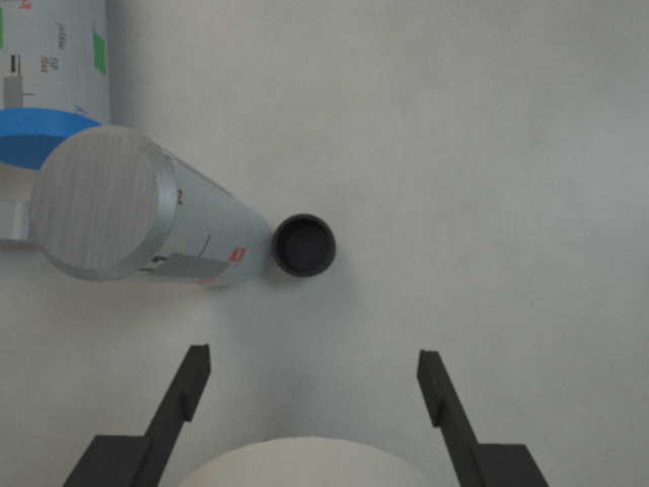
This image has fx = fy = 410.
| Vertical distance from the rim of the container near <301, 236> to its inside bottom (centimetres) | 2.1 |
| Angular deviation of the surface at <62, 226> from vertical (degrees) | 90 |
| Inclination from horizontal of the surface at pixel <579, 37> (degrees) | 0 |
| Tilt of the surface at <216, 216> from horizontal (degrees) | 90 |
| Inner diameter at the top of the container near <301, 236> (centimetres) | 3.1 |
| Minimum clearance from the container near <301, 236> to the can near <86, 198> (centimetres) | 0.5 |
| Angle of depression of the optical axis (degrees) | 81 |
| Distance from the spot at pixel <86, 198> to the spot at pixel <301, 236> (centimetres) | 13.9 |
